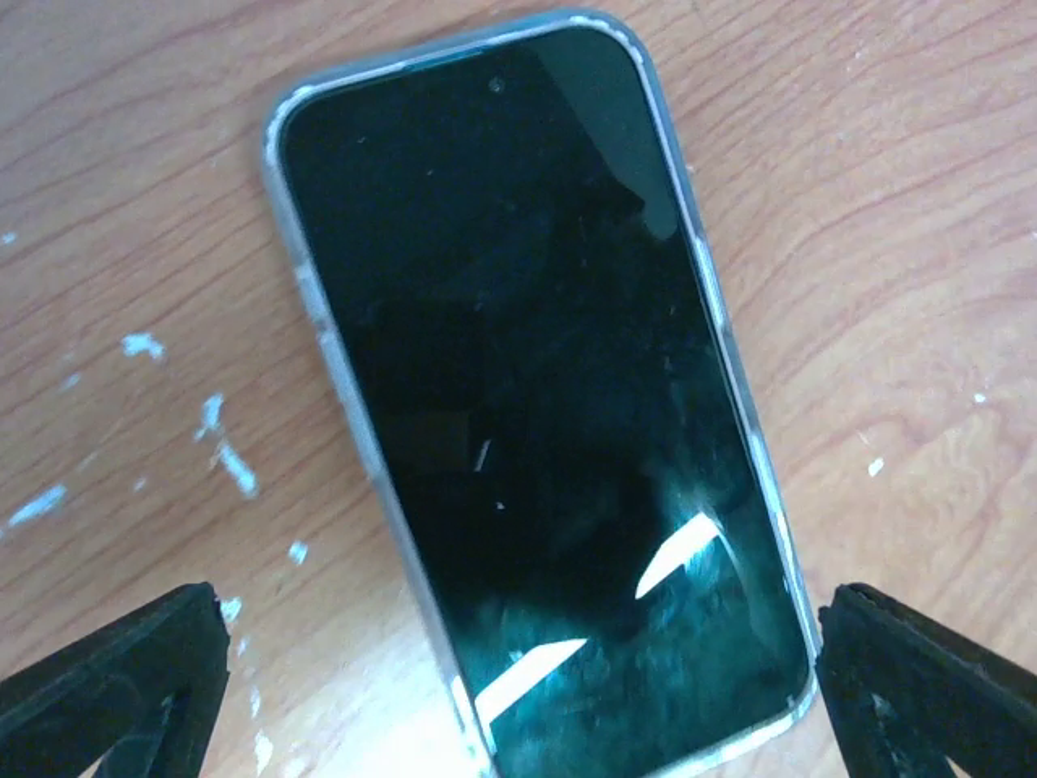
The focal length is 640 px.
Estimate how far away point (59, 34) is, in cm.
11.4
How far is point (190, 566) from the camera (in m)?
0.121
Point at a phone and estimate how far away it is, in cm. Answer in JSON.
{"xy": [480, 190], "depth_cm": 11.9}
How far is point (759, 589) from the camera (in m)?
0.132
